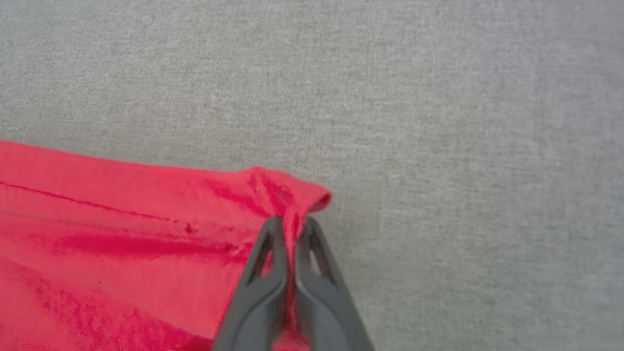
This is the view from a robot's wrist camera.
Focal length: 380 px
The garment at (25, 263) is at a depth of 17.6cm.
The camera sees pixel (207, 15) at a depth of 23.5cm.
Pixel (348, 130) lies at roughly 18.6cm from the camera.
